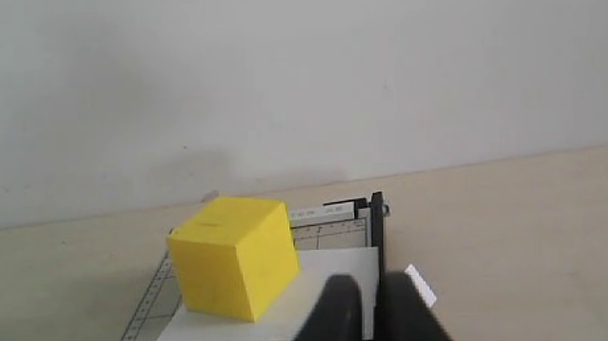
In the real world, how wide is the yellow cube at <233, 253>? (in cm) About 8.3 cm
